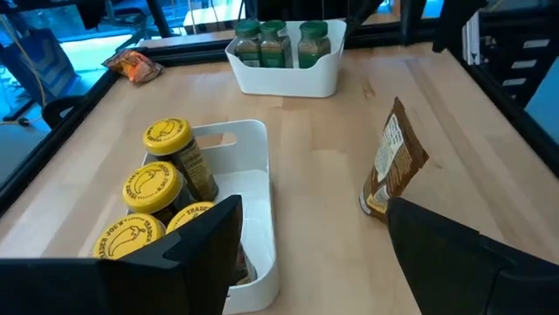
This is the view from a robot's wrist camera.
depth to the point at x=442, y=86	479 mm.
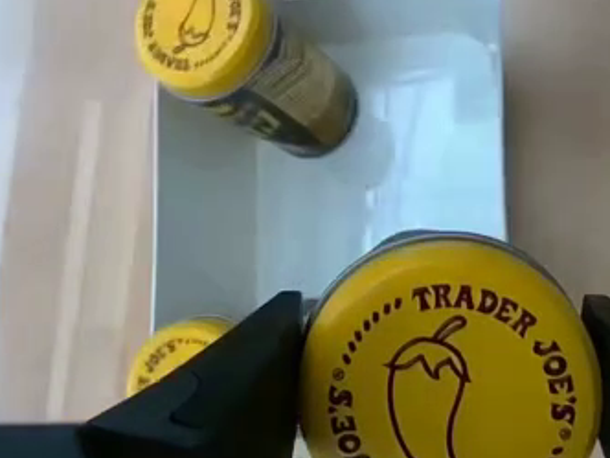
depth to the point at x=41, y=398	353 mm.
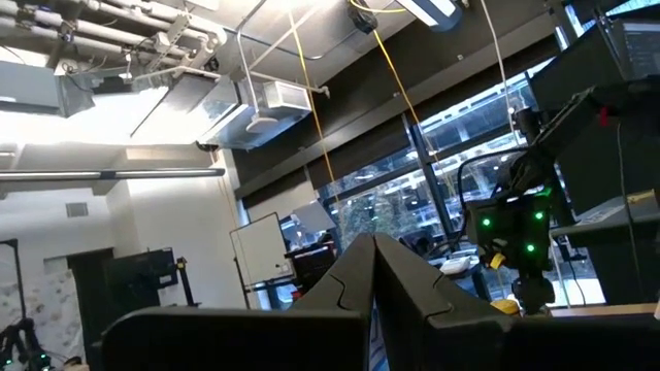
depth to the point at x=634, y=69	815 mm.
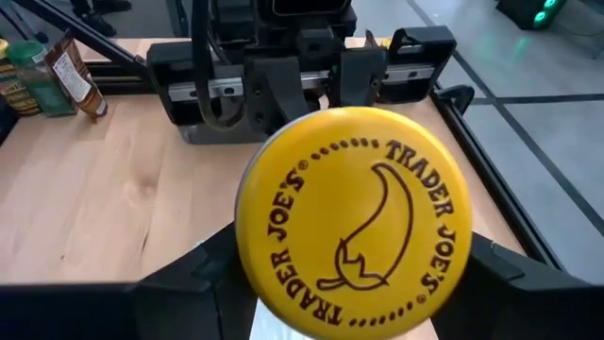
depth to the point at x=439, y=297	67 mm.
